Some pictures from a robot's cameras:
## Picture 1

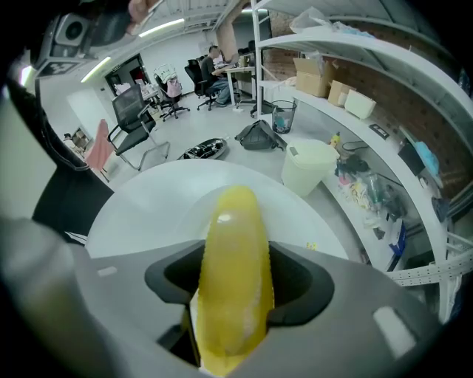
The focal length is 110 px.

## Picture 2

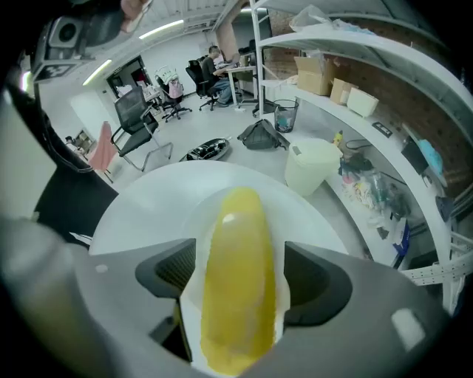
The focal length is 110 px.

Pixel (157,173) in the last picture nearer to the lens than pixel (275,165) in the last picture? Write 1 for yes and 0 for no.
1
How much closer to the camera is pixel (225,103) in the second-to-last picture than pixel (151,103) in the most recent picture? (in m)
0.34 metres
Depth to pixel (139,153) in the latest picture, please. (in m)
~1.54 metres
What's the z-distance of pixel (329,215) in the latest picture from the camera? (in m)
~0.68 metres
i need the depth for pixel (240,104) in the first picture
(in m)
~1.95 metres
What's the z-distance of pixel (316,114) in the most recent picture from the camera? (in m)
~1.06 metres
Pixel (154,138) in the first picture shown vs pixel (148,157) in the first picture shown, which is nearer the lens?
pixel (148,157) in the first picture shown
